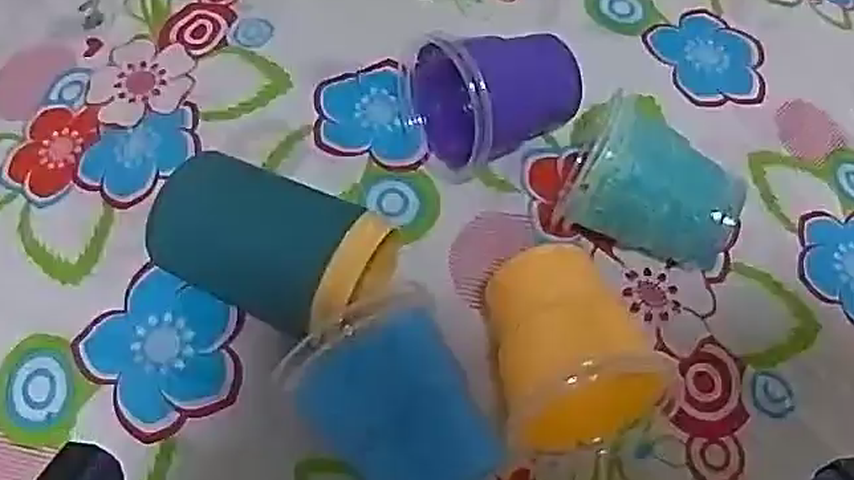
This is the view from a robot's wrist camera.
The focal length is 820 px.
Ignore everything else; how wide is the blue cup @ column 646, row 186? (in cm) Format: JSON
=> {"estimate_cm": 6.0}
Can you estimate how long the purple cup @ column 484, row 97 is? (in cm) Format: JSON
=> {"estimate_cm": 9.2}
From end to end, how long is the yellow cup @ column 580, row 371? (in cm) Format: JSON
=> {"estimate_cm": 9.0}
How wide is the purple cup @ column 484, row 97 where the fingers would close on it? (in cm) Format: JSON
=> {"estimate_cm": 6.0}
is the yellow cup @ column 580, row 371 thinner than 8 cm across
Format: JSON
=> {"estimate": true}
